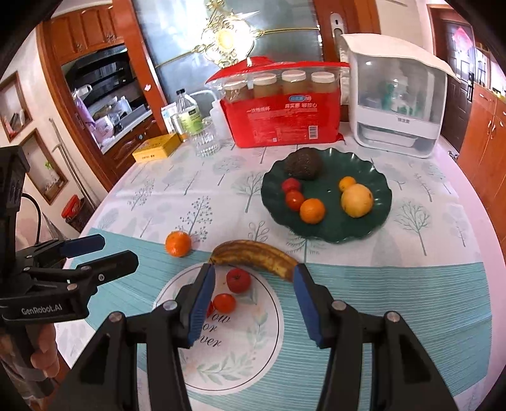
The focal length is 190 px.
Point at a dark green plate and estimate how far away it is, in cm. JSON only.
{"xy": [338, 227], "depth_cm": 28.2}
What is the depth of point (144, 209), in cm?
43.3
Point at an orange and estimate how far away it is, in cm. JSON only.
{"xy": [311, 211], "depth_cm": 28.0}
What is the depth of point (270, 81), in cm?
34.7
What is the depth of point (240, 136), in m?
0.48
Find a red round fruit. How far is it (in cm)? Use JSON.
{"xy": [237, 277], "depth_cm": 24.5}
